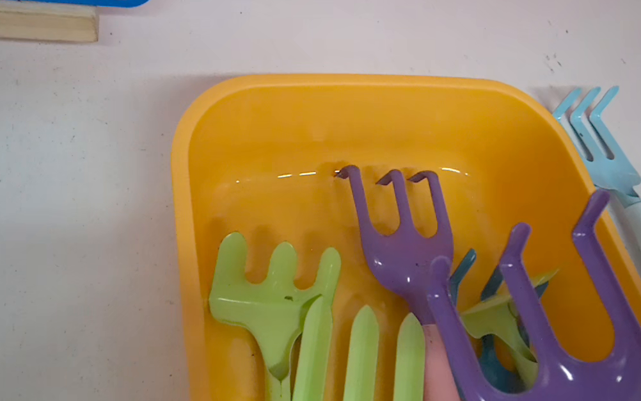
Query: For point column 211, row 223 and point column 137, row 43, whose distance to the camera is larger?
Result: point column 137, row 43
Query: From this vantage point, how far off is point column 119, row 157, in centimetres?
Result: 25.9cm
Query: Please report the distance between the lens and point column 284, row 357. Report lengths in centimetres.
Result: 23.3cm
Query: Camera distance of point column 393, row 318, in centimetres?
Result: 27.0cm
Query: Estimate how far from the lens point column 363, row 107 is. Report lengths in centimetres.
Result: 26.9cm
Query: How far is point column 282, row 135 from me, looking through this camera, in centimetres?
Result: 26.5cm
